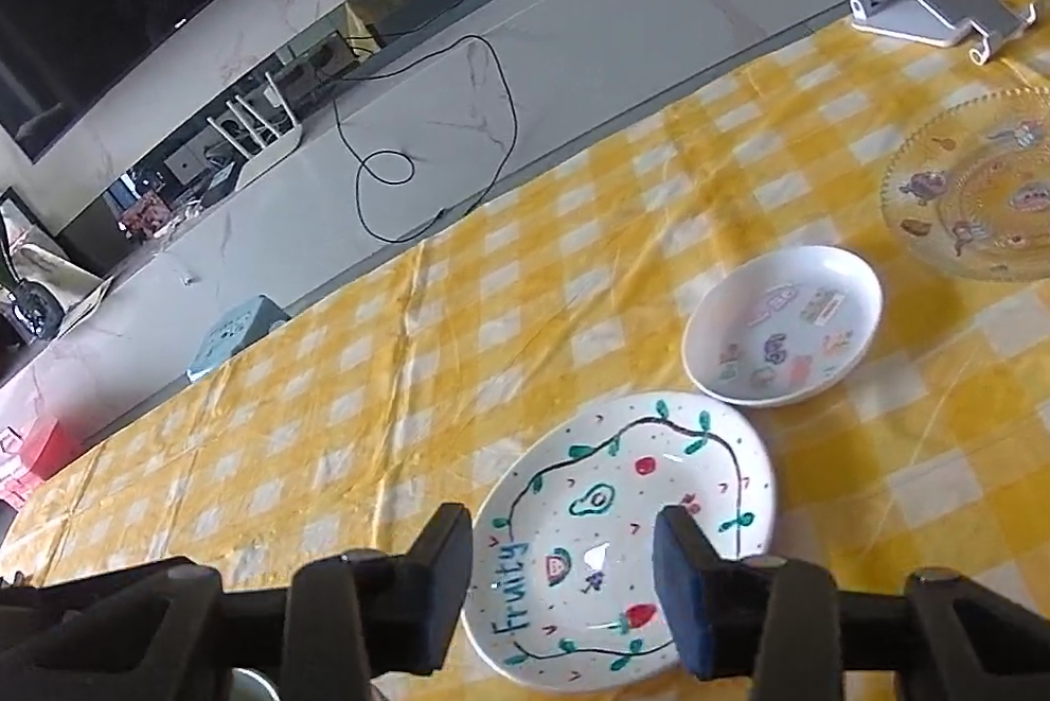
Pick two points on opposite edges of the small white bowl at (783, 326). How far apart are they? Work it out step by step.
True size: about 9.5 cm
Edges: (689, 375), (878, 280)
Size in the image = sqrt((878 - 689)^2 + (375 - 280)^2) = 212 px
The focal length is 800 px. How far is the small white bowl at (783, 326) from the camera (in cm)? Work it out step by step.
Distance = focal length * true size / size in the image = 800 * 9.5 / 212 = 35.8 cm
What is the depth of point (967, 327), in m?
0.30
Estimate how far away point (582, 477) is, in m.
0.35
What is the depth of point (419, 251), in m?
0.63
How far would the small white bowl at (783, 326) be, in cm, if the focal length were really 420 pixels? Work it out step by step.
Distance = focal length * true size / size in the image = 420 * 9.5 / 212 = 18.8 cm
